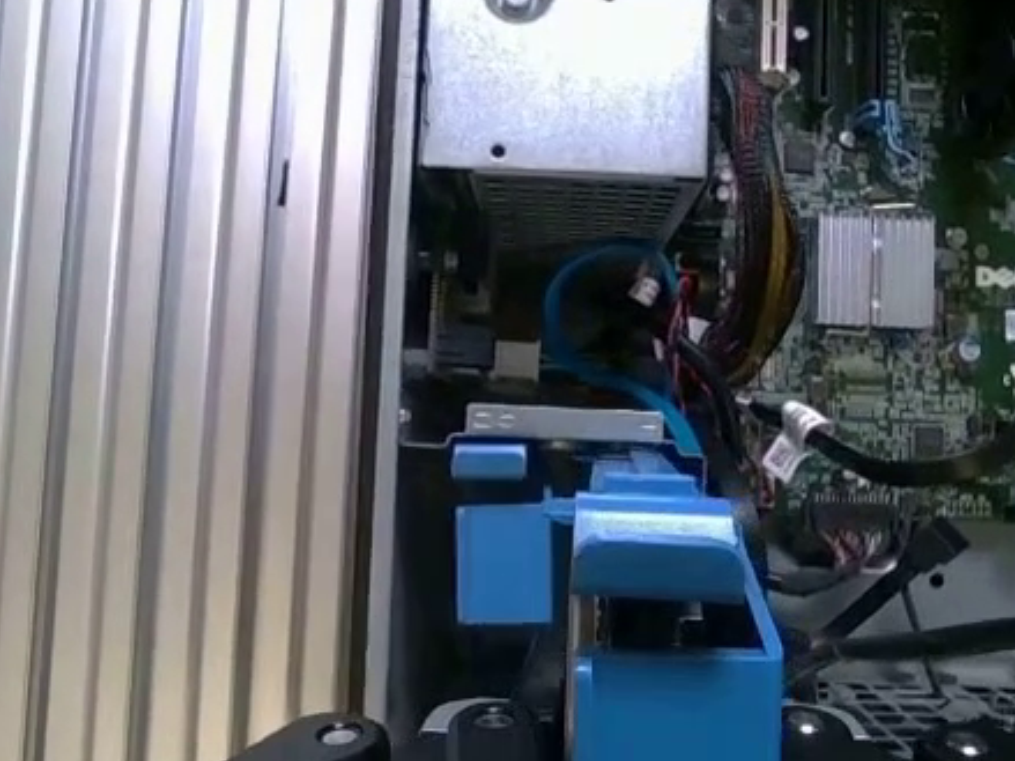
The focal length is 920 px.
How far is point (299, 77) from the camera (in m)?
0.368
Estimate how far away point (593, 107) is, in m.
0.198
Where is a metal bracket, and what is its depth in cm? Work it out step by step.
Position in the image: (562, 424)
Edge pixels: (465, 420), (662, 427)
Apparent size = sqrt((662 - 465)^2 + (427 - 420)^2) = 197 px
Actual size ≈ 4.4 cm
Depth = focal length * actual size / apparent size = 920 * 4.4 / 197 = 20.5 cm
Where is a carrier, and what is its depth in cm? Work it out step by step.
Position in the image: (673, 720)
Edge pixels: (567, 692), (782, 692)
Apparent size = 782 - 567 = 215 px
Actual size ≈ 2.4 cm
Depth = focal length * actual size / apparent size = 920 * 2.4 / 215 = 10.3 cm
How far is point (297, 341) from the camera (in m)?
0.358
